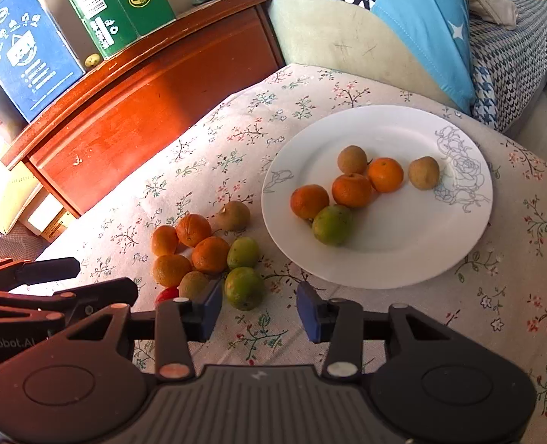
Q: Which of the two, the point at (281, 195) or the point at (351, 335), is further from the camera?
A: The point at (281, 195)
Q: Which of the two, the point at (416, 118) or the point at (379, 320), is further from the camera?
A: The point at (416, 118)
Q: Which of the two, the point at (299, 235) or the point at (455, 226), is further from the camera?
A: The point at (299, 235)
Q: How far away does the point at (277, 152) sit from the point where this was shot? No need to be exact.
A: 31 centimetres
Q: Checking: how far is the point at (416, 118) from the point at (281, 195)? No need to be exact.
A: 16 centimetres
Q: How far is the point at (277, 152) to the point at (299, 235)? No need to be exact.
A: 13 centimetres
